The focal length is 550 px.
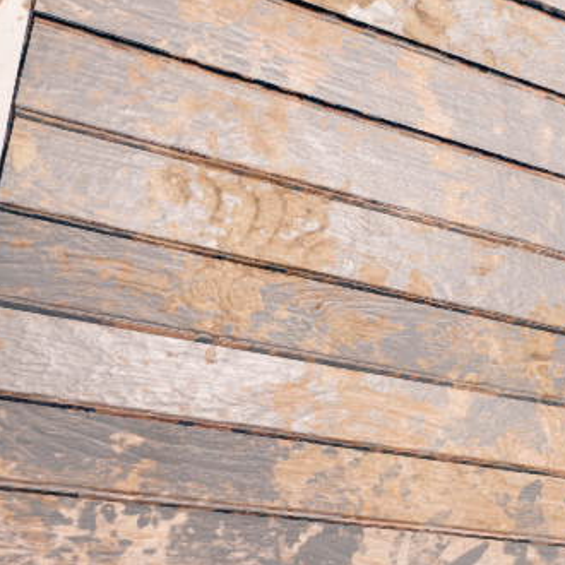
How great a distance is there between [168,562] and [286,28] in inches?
54.1

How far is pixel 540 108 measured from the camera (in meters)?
1.55

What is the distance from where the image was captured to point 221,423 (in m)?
1.38

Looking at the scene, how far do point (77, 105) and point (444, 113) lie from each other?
92 cm

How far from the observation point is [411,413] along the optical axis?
1.52 meters

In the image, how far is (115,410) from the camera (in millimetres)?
1320

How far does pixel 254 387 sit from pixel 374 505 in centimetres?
49

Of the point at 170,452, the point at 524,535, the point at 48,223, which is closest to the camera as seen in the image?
the point at 48,223

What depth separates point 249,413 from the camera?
140 cm

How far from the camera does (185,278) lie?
135 centimetres

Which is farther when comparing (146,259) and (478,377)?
(478,377)

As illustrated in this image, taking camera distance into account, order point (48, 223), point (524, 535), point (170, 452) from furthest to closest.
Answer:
point (524, 535) > point (170, 452) > point (48, 223)

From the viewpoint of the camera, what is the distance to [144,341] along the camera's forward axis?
1343 mm

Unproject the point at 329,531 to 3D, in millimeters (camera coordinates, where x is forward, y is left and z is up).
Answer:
(1490, -130, -688)

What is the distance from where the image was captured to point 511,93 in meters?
1.53

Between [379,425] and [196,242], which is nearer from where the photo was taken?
[196,242]

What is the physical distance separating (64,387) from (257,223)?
609 mm

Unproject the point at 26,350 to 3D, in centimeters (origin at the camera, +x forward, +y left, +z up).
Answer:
(128, 59, -16)

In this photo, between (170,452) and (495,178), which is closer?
(170,452)

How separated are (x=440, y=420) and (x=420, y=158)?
731mm

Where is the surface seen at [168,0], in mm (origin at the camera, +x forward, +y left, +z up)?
(1300, 265, 656)

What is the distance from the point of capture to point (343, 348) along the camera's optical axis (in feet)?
4.76

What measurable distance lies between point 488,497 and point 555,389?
38 centimetres
